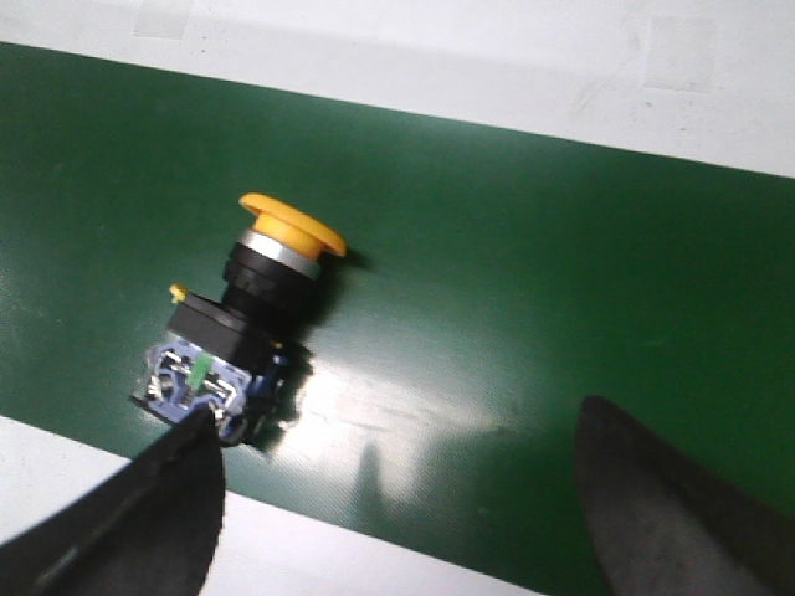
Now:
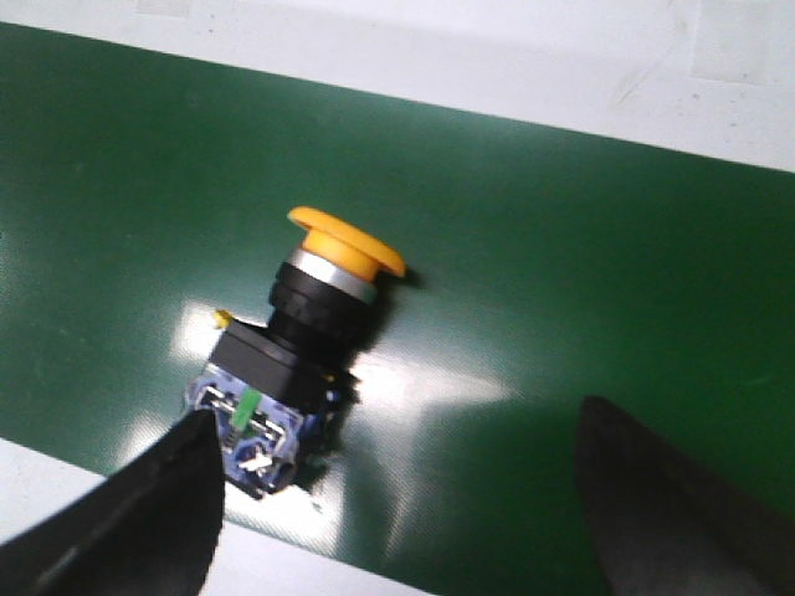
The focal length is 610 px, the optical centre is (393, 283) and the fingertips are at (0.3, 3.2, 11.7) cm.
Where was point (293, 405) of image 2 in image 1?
[242, 366]
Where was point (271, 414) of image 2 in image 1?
[222, 373]
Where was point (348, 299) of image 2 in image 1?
[293, 274]
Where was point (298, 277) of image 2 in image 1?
[248, 255]
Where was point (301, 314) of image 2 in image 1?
[249, 286]
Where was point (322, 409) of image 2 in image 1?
[270, 372]
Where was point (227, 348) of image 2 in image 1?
[184, 317]
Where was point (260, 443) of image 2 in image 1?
[212, 400]
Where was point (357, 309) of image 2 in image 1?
[302, 283]
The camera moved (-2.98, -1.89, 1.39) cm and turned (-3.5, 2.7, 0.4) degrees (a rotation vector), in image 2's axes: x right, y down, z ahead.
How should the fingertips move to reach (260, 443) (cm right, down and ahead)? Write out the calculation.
Same point in image 1: (212, 400)
Lens distortion: small
With the camera's turn undone = (212, 400) rotated by (3.5, -2.7, -0.4) degrees = (183, 365)
Shift in y = 365 − 443 = -78 px
Pixels from centre = 365 − 283 = 82 px
Depth = (focal length × move down − pixels from centre × move ahead) ÷ shift = (610 × (-1.89) − 82 × 1.39) ÷ (-78) = (-1152.9 − 113.98) ÷ (-78) = -1266.88 ÷ (-78) = 16.2 cm
Right of the camera = (x − centre x) × depth ÷ focal length = (260 − 393) × 16.2 ÷ 610 = -3.5 cm
Down from the camera = (y − centre y) × depth ÷ focal length = (443 − 283) × 16.2 ÷ 610 = 4.2 cm
From the fingertips = (right, down, depth) − fingertips = (-3.5, 4.2, 16.2) − (0.3, 3.2, 11.7) = (-3.8, 1.0, 4.5) cm
Is that point where the fingertips would close? no
